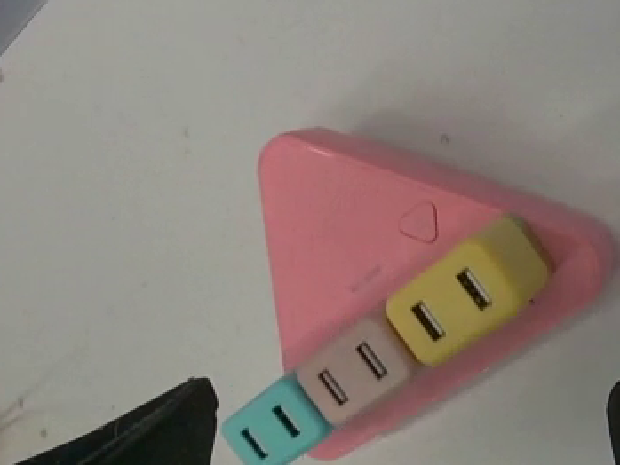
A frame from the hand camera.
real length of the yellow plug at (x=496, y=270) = 5.1 centimetres.
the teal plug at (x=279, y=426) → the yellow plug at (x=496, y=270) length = 9.6 centimetres.
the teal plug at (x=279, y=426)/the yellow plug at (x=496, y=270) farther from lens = The teal plug.
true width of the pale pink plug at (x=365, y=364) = 2.4 centimetres.
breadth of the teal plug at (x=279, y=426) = 2.4 centimetres.
